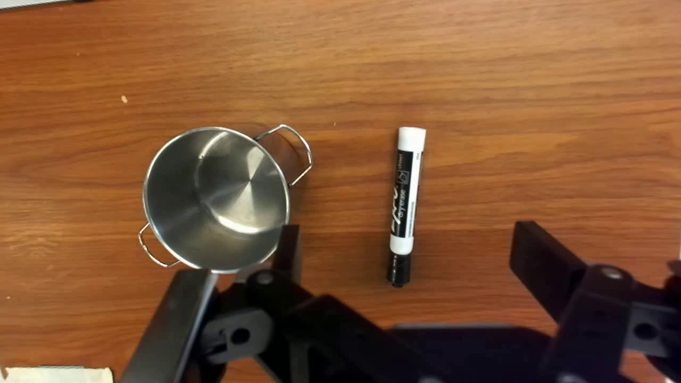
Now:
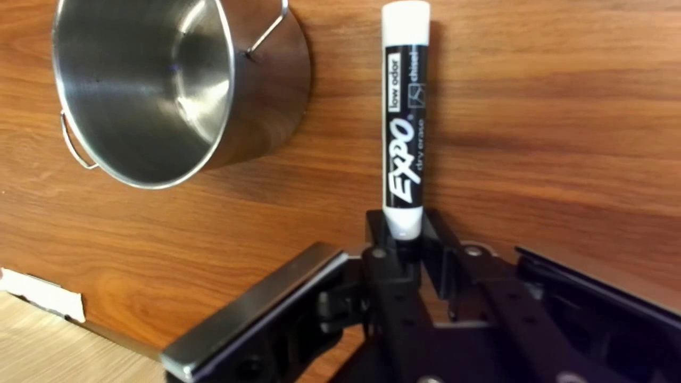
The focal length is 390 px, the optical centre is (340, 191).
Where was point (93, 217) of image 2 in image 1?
[119, 300]
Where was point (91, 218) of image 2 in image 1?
[116, 302]
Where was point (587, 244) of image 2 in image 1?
[476, 251]
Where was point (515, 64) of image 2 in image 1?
[425, 162]
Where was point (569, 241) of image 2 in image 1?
[467, 250]
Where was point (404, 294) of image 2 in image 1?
on the gripper
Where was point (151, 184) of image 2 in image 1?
[233, 270]
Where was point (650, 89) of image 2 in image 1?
[490, 170]
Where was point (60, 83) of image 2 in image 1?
[149, 215]
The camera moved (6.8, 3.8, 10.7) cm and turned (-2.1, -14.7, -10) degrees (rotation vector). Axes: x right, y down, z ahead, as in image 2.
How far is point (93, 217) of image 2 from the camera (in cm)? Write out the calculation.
Match in image 1: (119, 300)
Lens distortion: small
With the camera's turn undone = (119, 300) rotated by (2.1, 14.7, 10) degrees = (225, 247)
Disparity in x = 225 - 93 = 132 px
Pixels from centre = 225 - 340 = -115 px
Depth = (focal length * move right - pixels from centre * move ahead) / disparity = (390 * 6.8 - (-115) * 10.7) / 132 = (2652 - (-1230.5)) / 132 = 3882.5 / 132 = 29.4 cm
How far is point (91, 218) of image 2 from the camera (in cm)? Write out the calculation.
Match in image 1: (116, 302)
Lens distortion: small
With the camera's turn undone = (116, 302) rotated by (2.1, 14.7, 10) degrees = (223, 248)
Disparity in x = 223 - 91 = 132 px
Pixels from centre = 223 - 340 = -117 px
Depth = (focal length * move right - pixels from centre * move ahead) / disparity = (390 * 6.8 - (-117) * 10.7) / 132 = (2652 - (-1251.9)) / 132 = 3903.9 / 132 = 29.6 cm
